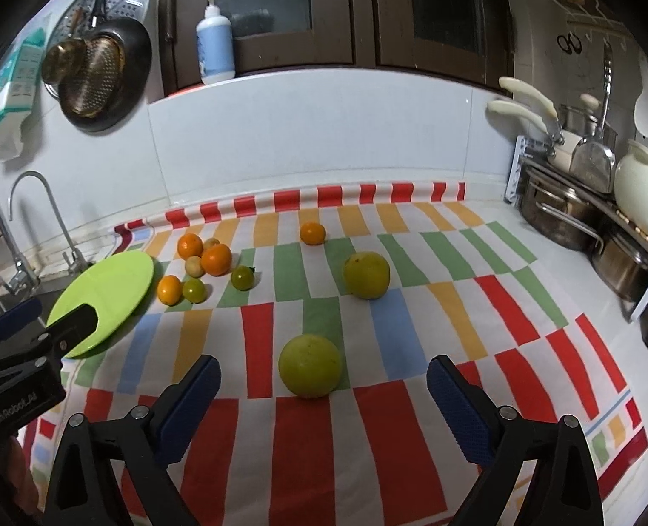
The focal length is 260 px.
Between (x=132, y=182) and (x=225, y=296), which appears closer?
(x=225, y=296)

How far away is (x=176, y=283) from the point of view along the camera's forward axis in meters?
0.277

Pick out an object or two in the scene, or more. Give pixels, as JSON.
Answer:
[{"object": "pot rack", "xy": [569, 179]}]

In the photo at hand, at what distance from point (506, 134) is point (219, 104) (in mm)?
577

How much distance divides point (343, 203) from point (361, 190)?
0.042 metres

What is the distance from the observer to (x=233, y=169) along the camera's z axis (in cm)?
42.5

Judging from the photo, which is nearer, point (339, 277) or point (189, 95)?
point (339, 277)

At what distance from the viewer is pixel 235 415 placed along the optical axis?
174mm

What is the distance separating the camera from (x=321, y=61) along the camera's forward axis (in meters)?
0.383

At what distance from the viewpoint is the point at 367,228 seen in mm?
399

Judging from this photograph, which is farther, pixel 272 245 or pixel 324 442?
pixel 272 245

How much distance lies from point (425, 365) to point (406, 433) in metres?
0.066

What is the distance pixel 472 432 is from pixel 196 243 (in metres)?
0.371

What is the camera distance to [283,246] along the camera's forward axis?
0.368m

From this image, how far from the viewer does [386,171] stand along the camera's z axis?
461mm

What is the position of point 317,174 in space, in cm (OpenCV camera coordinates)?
(-1.1, -15.8, 45.2)

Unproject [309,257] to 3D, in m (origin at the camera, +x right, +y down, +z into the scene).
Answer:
(-0.019, -0.007, 0.343)

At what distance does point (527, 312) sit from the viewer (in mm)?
238
